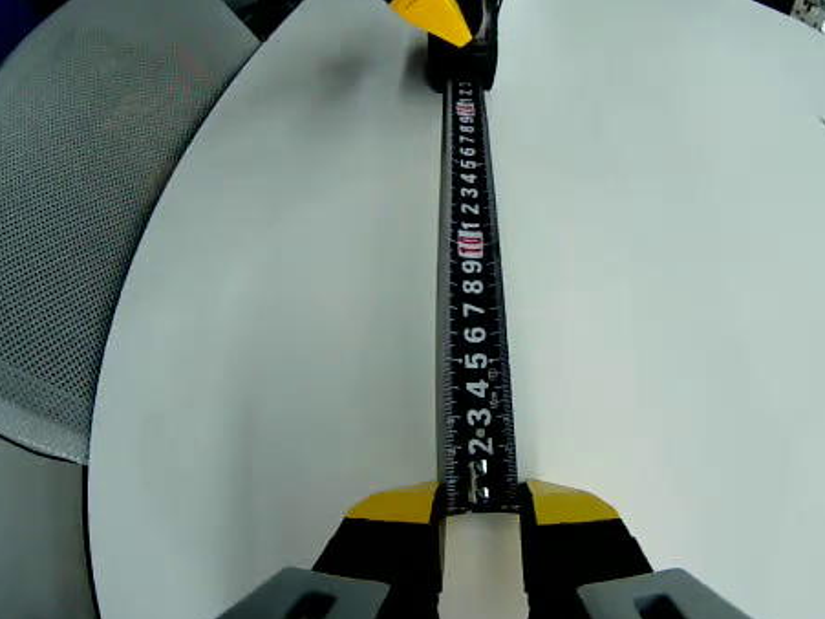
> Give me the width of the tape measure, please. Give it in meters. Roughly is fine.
About 0.02m across.
